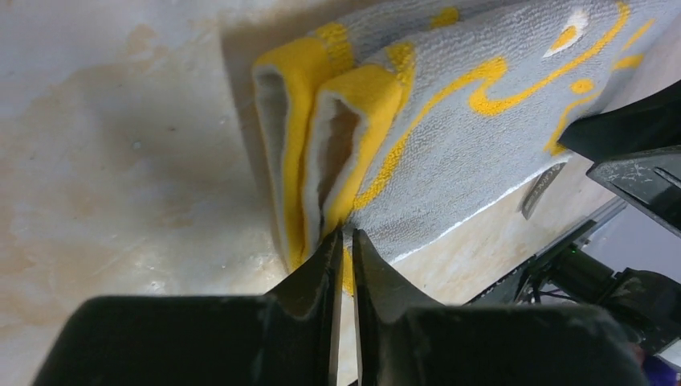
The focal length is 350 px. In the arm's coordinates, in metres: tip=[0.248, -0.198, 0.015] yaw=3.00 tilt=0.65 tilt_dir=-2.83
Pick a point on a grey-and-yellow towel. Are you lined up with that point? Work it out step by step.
Grey-and-yellow towel: pixel (419, 100)
Going straight down, the gripper lands at: (331, 223)
Gap right in the picture ≈ 0.022 m
Gap up in the picture ≈ 0.060 m
Picture right, in the arm's axes = (cos(yaw), sin(yaw)) = (cos(3.00), sin(3.00)) = (-0.990, 0.141)
Picture up, in the arm's axes = (-sin(yaw), cos(yaw)) = (-0.141, -0.990)
Move = gap right × picture right + gap up × picture up = 0.022 × (-0.990, 0.141) + 0.060 × (-0.141, -0.990) = (-0.030, -0.056) m
New position = tip + move = (0.248, -0.198) + (-0.030, -0.056) = (0.218, -0.254) m
Length of the move = √((-0.030)² + (-0.056)²) = 0.064 m
Lined up (within 0.02 m)? 0.064 ≥ 0.02, so no
